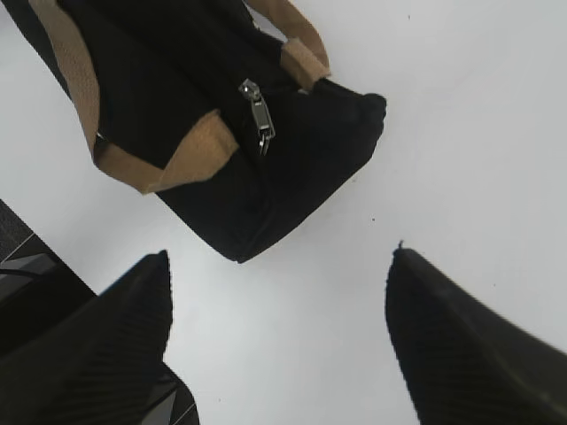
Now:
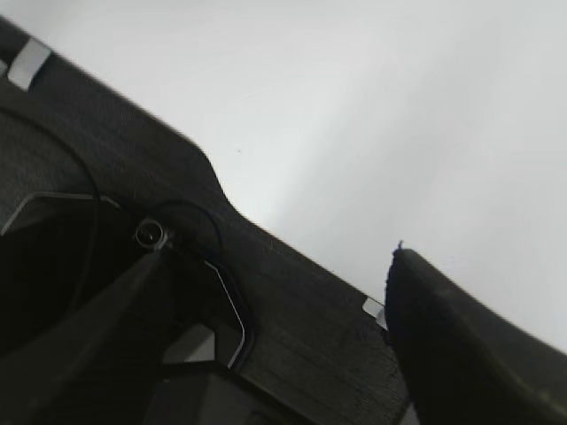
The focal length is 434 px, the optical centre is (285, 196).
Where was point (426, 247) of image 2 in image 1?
out of view
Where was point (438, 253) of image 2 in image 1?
out of view
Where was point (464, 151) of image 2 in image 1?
out of view
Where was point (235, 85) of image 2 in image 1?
[226, 352]
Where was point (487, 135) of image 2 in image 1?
out of view
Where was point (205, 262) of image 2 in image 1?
hidden
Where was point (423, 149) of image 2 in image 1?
out of view
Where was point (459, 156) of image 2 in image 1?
out of view
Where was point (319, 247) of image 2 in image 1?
out of view
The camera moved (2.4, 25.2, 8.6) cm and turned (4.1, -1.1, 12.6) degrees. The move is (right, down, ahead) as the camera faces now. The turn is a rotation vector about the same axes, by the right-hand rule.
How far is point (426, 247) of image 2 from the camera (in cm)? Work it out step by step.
In image 1: out of view, so can't triangulate
Estimated depth ≈ 27.9 cm
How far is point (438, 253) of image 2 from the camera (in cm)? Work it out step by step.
In image 1: out of view, so can't triangulate
Estimated depth ≈ 27.8 cm
